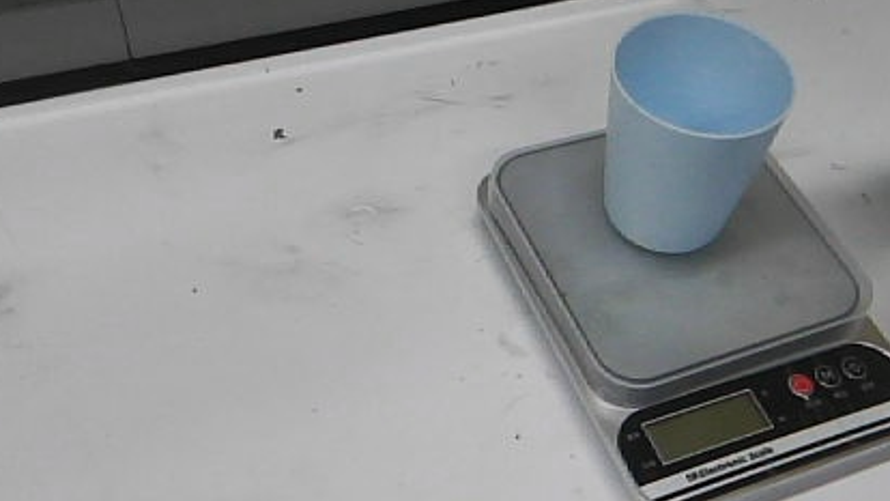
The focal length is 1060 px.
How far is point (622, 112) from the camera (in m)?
0.42
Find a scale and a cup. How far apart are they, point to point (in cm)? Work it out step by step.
Scale: at (736, 377), depth ≈ 46.2 cm
Cup: at (704, 89), depth ≈ 45.8 cm
Offset in the image plane ≈ 12.5 cm
Depth offset = 46.2 - 45.8 = 0.4 cm
Total distance = √(offset in the image plane² + depth offset²) = √(12.5² + 0.4²) = 12.5 cm
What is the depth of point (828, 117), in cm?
60.7
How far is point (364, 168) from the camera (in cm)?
53.9
